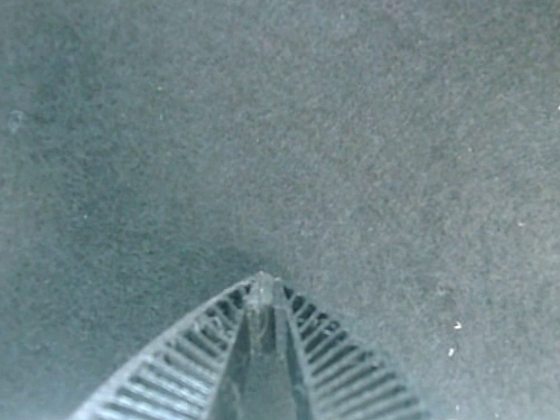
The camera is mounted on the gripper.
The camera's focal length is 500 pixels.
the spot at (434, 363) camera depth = 14.2 cm
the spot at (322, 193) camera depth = 15.0 cm
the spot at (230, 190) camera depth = 15.4 cm
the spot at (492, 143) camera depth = 14.6 cm
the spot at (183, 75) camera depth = 16.0 cm
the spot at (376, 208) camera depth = 14.8 cm
